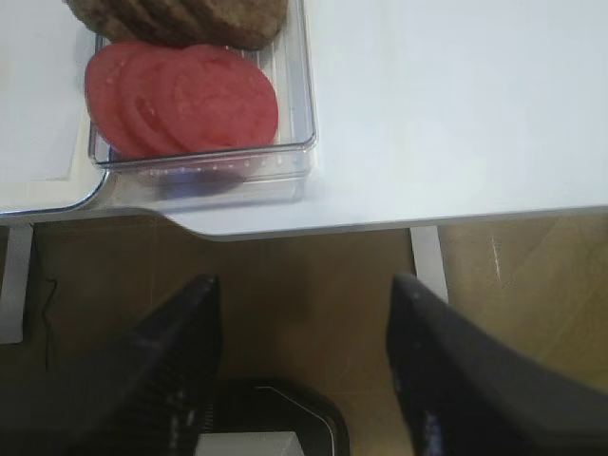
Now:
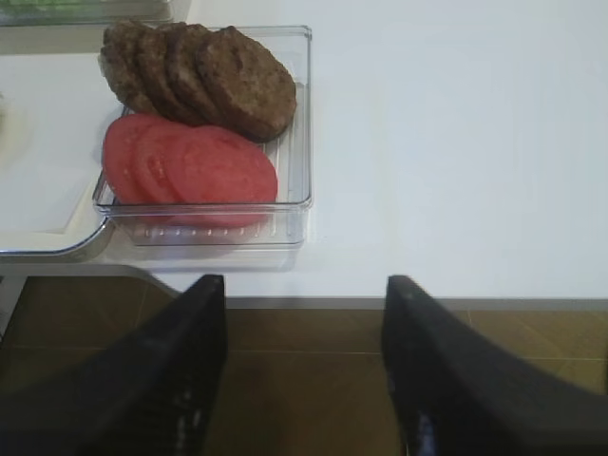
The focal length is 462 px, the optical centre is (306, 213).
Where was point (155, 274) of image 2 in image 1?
[167, 214]
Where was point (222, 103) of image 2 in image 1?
[204, 17]
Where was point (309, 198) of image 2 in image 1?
[313, 136]
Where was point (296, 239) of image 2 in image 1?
[304, 167]
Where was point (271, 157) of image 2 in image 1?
[266, 69]
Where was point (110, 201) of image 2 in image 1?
[107, 156]
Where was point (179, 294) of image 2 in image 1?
[194, 233]
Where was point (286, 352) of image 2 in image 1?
hidden
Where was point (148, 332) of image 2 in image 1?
on the gripper
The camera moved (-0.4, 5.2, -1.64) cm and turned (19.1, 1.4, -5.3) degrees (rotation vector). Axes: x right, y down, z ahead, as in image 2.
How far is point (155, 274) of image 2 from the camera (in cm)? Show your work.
Same point in image 1: (167, 214)
Lens distortion: small
With the camera's turn undone = (167, 214) rotated by (-19.1, -1.4, 5.3) degrees = (140, 360)
Parallax in y = 360 - 274 = 86 px
Pixels from centre = 360 - 213 = 147 px
Depth = (focal length * move down - pixels from centre * move ahead) / parallax = (462 * 5.2 - 147 * (-1.64)) / 86 = (2402.4 - (-241.08)) / 86 = 2643.48 / 86 = 30.7 cm
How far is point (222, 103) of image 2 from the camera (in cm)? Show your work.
Same point in image 1: (204, 17)
Lens distortion: small
With the camera's turn undone = (204, 17) rotated by (-19.1, -1.4, 5.3) degrees = (211, 173)
Parallax in y = 173 - 103 = 70 px
Pixels from centre = 173 - 213 = -40 px
Depth = (focal length * move down - pixels from centre * move ahead) / parallax = (462 * 5.2 - (-40) * (-1.64)) / 70 = (2402.4 - 65.6) / 70 = 2336.8 / 70 = 33.4 cm
